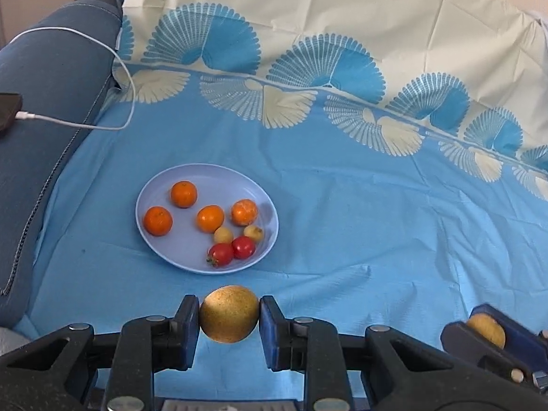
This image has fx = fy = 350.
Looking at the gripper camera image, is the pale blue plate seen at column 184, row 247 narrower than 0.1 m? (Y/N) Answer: N
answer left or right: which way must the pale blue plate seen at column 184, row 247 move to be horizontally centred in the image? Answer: right
